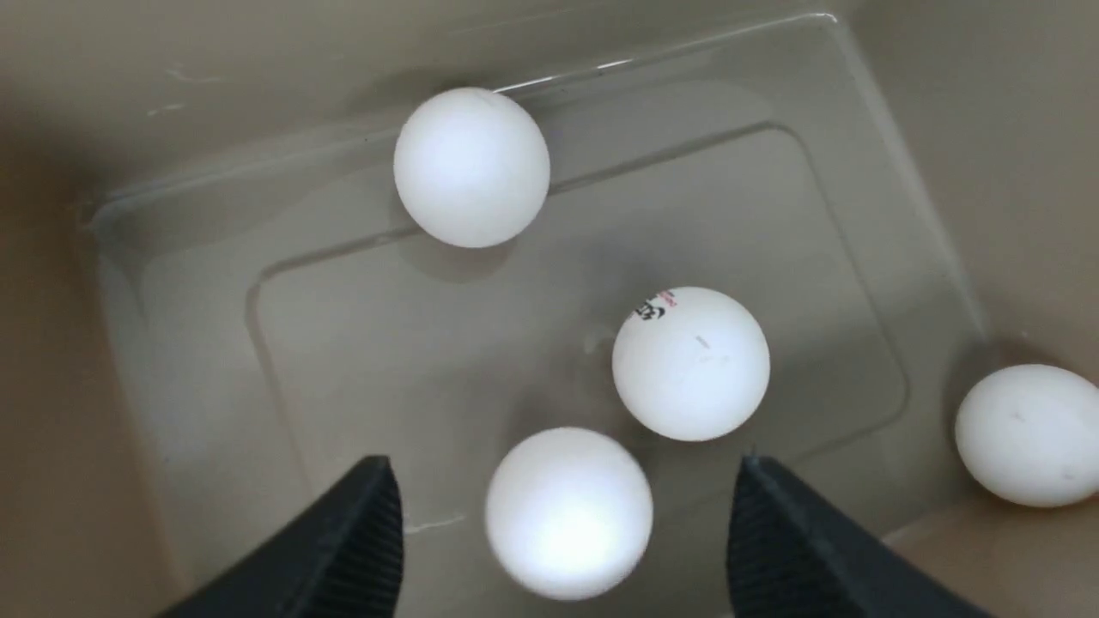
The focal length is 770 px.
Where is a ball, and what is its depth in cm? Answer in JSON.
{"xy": [470, 157], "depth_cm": 18.7}
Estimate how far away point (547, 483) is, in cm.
17.9
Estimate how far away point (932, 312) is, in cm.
25.2
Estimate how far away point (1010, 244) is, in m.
0.238
